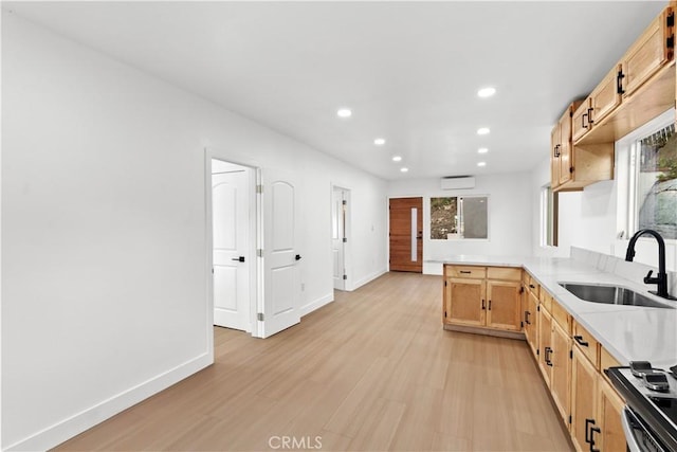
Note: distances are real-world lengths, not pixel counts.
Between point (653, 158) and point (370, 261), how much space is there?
5405mm

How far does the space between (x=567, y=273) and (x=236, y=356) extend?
3.22m

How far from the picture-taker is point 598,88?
7.38ft

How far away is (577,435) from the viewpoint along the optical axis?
171 cm

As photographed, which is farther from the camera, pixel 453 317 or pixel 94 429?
pixel 453 317

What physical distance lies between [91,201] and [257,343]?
7.15ft

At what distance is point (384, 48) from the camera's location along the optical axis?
6.84 feet

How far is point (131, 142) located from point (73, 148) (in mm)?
384

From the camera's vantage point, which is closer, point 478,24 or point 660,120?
point 478,24

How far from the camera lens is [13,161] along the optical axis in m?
1.78

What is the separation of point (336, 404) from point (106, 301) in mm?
1795

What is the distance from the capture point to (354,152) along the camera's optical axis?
5.12 metres

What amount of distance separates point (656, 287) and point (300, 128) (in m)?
3.50

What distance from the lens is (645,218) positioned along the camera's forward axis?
248 centimetres

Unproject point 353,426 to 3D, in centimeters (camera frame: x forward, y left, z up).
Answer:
(212, -10, -134)

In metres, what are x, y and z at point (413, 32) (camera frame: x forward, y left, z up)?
(1.91, -0.45, 1.16)

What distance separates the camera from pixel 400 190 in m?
8.38

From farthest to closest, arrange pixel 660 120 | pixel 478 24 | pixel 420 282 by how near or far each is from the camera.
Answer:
1. pixel 420 282
2. pixel 660 120
3. pixel 478 24

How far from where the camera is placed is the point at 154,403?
2373 millimetres

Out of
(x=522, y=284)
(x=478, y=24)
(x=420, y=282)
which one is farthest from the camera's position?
(x=420, y=282)

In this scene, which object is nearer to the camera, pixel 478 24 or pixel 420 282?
pixel 478 24

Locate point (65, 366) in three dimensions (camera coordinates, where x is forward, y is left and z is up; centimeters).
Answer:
(198, 170, -88)

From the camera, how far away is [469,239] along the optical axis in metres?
7.75
